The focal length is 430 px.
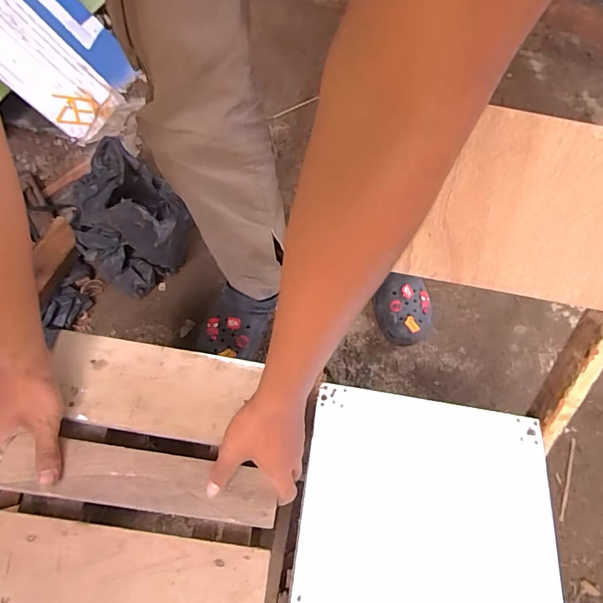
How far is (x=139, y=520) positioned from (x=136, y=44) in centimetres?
60.4

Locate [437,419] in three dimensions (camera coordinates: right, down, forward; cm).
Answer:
(17.8, 15.7, 56.5)

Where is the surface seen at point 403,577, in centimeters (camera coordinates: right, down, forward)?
(11.5, 31.0, 46.5)

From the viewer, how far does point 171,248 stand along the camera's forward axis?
0.816 m

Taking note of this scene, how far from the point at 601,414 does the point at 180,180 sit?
0.833m

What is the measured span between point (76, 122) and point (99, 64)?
0.170 meters

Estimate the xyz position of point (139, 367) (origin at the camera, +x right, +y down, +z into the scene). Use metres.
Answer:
(-0.185, 0.077, 0.485)

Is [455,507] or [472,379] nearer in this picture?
[455,507]

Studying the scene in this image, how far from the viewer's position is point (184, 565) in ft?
1.276

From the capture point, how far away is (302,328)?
286mm

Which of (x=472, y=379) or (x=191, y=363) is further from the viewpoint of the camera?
(x=472, y=379)

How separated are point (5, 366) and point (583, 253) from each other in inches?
21.73

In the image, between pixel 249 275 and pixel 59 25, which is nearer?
pixel 249 275

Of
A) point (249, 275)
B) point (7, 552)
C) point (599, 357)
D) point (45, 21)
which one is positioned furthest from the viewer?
point (45, 21)

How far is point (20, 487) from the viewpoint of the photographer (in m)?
0.406

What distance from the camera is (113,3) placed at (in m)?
0.398

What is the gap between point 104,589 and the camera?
368 mm

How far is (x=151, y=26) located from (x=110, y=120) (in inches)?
28.87

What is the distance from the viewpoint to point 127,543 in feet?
1.278

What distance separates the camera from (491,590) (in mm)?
465

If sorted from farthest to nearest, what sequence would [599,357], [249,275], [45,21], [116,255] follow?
[45,21] > [116,255] > [249,275] > [599,357]

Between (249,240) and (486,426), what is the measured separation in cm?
40.6

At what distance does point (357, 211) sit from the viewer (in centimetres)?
21.6
